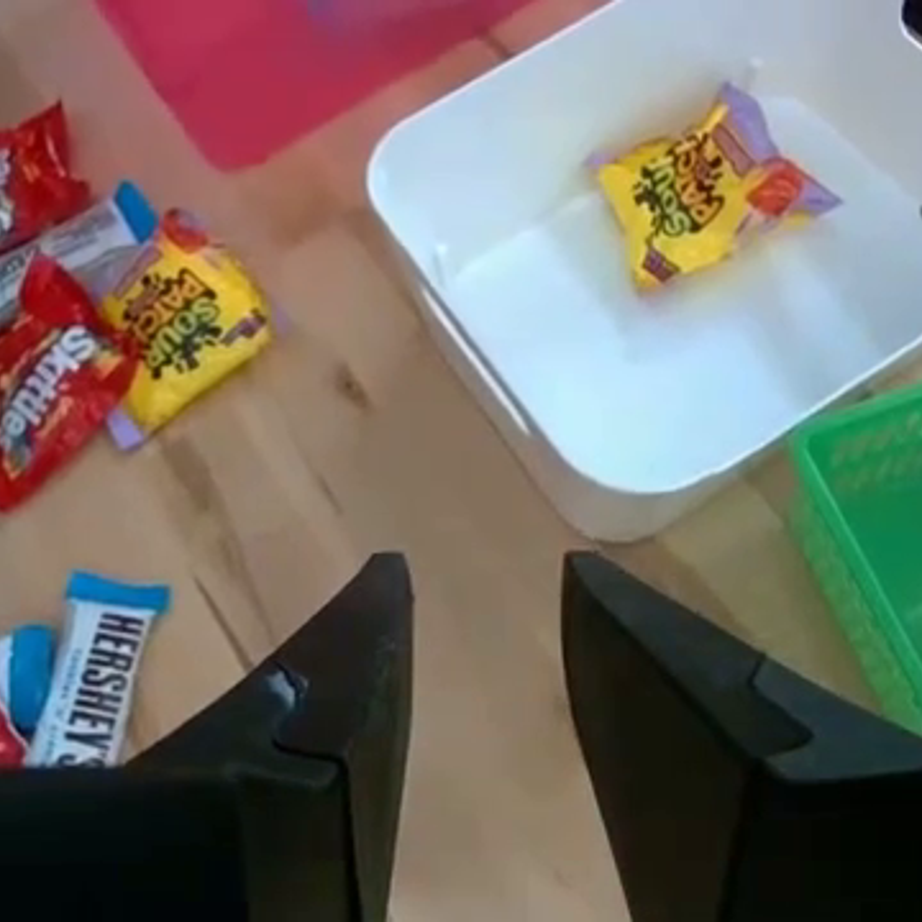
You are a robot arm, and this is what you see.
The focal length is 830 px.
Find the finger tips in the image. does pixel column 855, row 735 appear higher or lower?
lower
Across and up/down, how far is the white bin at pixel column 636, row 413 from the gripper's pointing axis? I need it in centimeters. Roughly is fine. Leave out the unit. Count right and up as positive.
[6, -3]
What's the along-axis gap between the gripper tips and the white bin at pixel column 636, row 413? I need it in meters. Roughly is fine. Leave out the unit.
0.18
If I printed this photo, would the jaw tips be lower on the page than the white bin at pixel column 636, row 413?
yes
